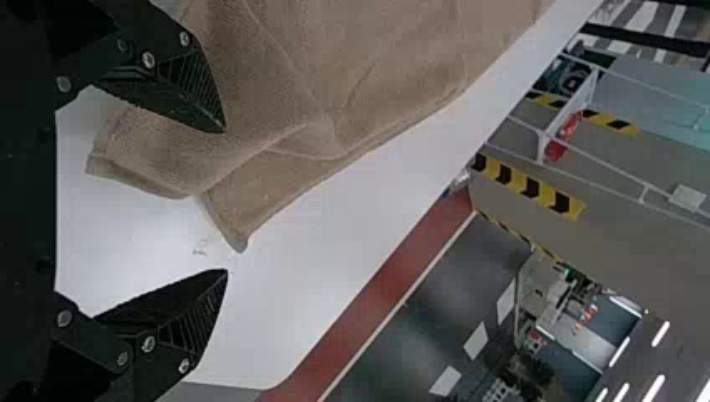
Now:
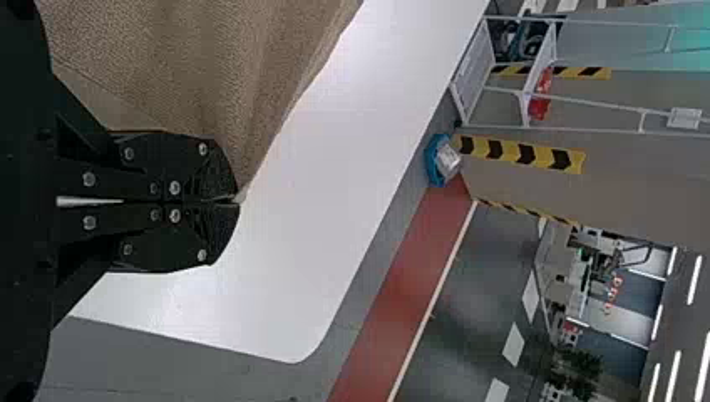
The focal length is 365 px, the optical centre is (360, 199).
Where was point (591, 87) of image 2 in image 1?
[614, 143]
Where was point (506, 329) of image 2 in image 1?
[473, 325]
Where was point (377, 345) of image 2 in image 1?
[348, 321]
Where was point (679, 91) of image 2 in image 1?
[693, 170]
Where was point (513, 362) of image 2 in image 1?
[471, 355]
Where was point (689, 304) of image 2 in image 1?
[653, 346]
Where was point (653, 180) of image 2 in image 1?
[638, 248]
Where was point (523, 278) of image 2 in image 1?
[503, 285]
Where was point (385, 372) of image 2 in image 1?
[350, 344]
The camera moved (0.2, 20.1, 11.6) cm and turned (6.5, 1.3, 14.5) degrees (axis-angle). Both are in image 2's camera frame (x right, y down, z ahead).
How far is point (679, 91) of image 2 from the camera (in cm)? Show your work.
Same point in image 1: (693, 170)
Lens distortion: small
With the camera's turn undone = (693, 170) rotated by (-6.5, -1.3, -14.5) degrees = (661, 133)
Disparity in y = 133 − 91 = 42 px
Pixels from centre = 133 − 199 = -66 px
Depth = (focal length × move down − pixels from centre × move ahead) ÷ disparity = (365 × 20.1 − (-66) × 11.6) ÷ 42 = (7336.5 − (-765.6)) ÷ 42 = 8102.1 ÷ 42 = 192.9 cm
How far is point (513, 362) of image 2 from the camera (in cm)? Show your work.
Same point in image 1: (471, 355)
Lens distortion: small
With the camera's turn undone = (471, 355) rotated by (-6.5, -1.3, -14.5) degrees = (510, 371)
Disparity in y = 371 − 362 = 9 px, too small to triangulate
Estimated depth ≈ 687.6 cm
